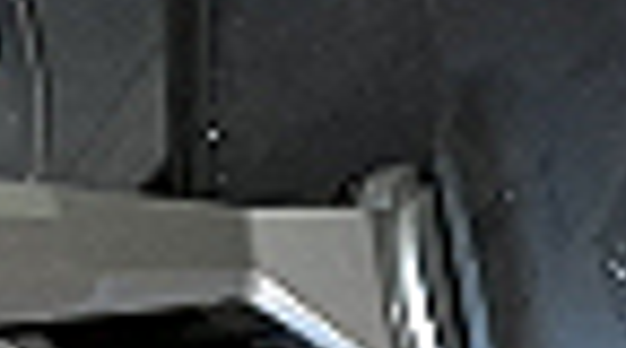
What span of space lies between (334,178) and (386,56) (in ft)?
0.283

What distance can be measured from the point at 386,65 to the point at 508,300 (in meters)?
0.177

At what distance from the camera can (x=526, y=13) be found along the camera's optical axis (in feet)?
1.391

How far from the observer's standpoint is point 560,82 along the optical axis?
40.6 cm

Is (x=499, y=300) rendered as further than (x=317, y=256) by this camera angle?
Yes

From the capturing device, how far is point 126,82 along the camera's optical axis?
548mm

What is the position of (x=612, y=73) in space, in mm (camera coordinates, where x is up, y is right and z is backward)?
(54, 161, -394)

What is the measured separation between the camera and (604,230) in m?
0.378

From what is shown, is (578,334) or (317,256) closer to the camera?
(317,256)

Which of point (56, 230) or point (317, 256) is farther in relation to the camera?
point (317, 256)

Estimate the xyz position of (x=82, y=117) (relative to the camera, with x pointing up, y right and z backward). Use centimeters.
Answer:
(3.9, -16.0, -55.9)

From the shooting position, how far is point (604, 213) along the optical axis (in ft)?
1.245

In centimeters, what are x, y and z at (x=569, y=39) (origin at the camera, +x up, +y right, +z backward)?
(7.4, 14.1, -40.9)

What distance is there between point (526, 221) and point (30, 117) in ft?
1.228

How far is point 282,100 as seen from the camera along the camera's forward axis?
0.520 meters

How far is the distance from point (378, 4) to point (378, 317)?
257 mm

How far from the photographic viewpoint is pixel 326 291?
0.967 feet

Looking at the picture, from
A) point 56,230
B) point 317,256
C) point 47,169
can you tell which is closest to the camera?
point 56,230

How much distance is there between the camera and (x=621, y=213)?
0.376 metres

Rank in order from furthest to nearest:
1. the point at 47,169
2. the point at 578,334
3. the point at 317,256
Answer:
1. the point at 47,169
2. the point at 578,334
3. the point at 317,256

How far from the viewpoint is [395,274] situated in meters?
0.332

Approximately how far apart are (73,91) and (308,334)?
0.348 m

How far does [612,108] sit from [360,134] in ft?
0.520
